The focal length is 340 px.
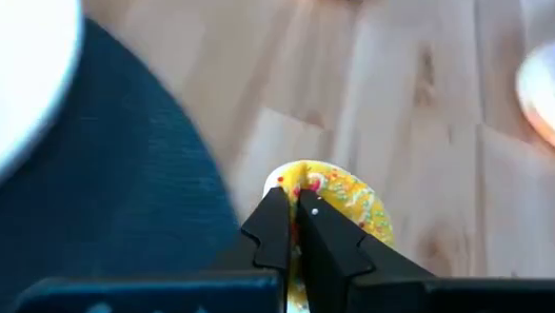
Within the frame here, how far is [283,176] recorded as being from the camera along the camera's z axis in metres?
0.11

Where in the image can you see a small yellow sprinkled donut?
(342, 204)

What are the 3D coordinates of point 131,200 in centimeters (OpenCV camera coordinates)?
(-6.4, 1.9, 14.7)

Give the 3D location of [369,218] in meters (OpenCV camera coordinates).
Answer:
(0.029, 0.020, 0.109)

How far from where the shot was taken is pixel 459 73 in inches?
9.02

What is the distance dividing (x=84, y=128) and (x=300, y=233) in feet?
0.38

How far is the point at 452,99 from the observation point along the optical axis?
21.9cm

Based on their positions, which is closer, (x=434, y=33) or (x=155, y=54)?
(x=155, y=54)

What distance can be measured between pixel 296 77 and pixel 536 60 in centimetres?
16.2

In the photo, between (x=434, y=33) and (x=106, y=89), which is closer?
(x=106, y=89)

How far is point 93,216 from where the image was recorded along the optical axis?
0.14m

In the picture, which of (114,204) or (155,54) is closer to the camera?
(114,204)

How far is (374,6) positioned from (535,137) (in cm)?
13.7

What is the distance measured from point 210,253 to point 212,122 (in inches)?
2.51

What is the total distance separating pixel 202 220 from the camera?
0.15 m

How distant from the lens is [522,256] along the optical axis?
0.19 meters

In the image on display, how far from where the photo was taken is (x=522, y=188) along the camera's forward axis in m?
0.21

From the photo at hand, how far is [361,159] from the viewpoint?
0.19 metres
